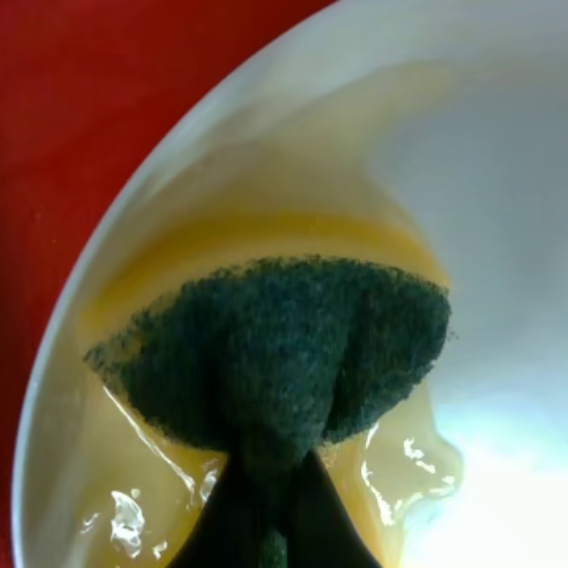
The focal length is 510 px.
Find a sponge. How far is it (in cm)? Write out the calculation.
Pixel: (262, 363)
Edges: (175, 439), (369, 262)
Apparent span = sqrt((369 - 175)^2 + (439 - 262)^2) = 263 px
Real span: about 4.9 cm
Depth = focal length * real span / apparent span = 510 * 4.9 / 263 = 9.5 cm
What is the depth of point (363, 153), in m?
0.096
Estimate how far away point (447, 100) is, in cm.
9.4
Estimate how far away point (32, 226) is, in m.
0.091
